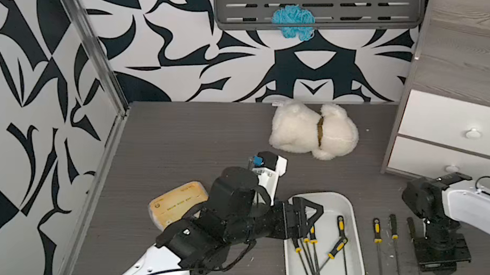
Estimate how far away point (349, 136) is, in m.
1.05
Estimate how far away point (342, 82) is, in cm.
121.4
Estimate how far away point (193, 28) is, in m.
1.06
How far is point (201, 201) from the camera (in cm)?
59.7
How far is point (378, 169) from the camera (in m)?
1.06
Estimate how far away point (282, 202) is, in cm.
65.7
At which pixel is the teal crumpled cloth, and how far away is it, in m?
(292, 21), 0.925 m
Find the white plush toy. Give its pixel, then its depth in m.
(328, 133), 1.050 m
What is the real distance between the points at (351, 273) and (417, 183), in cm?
25.7
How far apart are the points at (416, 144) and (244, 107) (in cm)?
55.7
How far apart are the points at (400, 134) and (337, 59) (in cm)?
33.1
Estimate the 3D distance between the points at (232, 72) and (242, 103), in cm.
10.9
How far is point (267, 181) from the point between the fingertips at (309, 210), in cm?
11.5
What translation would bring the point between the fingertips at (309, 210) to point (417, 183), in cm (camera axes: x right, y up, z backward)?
21.7, 4.7, -4.7
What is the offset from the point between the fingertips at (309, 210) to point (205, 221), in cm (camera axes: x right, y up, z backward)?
-15.7, 1.2, 16.4
